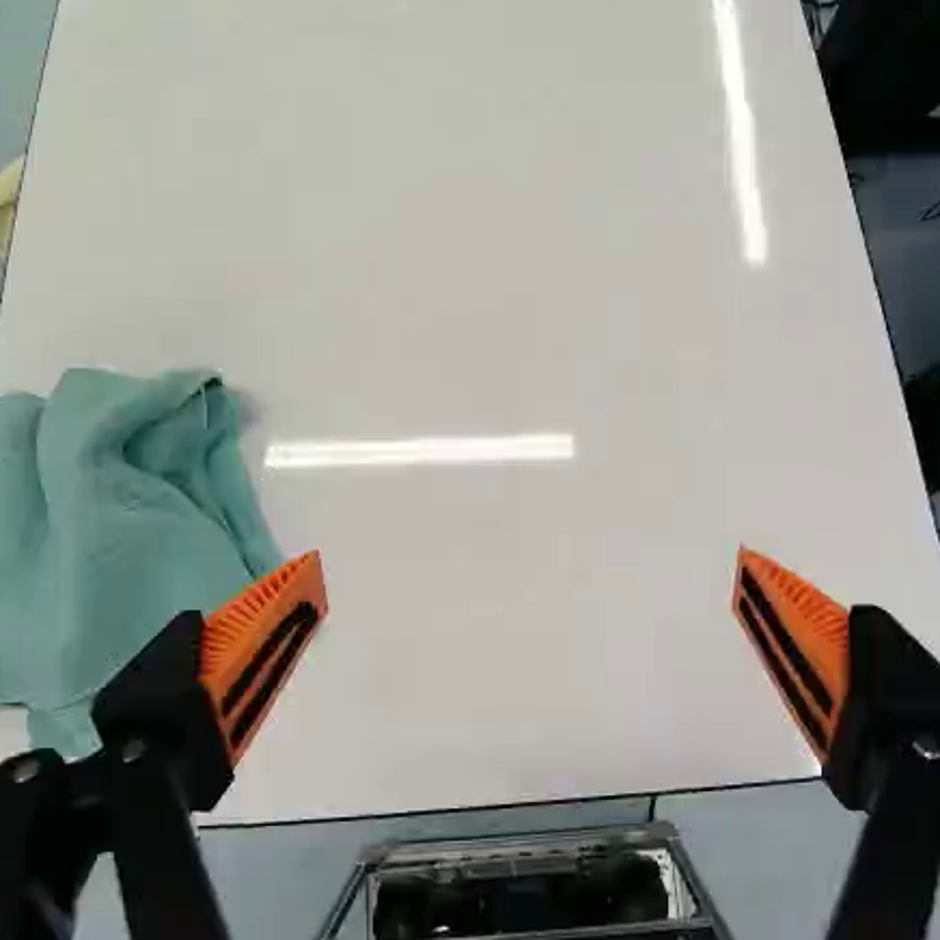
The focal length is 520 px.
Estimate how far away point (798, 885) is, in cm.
93.7
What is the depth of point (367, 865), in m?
0.88
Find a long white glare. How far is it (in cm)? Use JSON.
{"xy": [742, 117], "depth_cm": 37.4}
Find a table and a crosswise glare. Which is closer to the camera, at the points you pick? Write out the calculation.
Table: pixel (460, 238), depth ~ 35.8 cm
Crosswise glare: pixel (421, 451), depth ~ 32.1 cm
Depths: 32.1 < 35.8
Closer to the camera: crosswise glare
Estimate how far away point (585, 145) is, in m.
0.37
